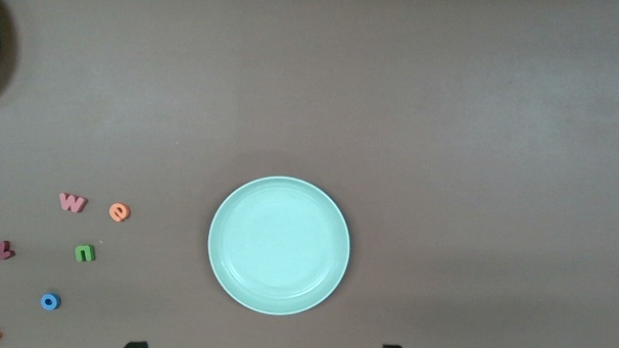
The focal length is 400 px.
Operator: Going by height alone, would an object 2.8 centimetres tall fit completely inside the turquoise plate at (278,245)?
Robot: no
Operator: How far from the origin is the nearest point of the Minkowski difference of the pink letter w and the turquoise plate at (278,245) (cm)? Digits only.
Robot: 19.0
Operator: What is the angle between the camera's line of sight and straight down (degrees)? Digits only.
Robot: 2
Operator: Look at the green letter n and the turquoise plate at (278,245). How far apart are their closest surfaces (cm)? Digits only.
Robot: 17.9
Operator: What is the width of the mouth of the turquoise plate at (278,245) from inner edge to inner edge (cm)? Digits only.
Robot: 18.7
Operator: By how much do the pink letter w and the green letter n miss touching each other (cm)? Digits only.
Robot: 5.2
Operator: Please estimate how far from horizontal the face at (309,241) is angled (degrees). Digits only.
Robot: 1
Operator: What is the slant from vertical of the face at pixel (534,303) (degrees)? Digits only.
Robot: 90
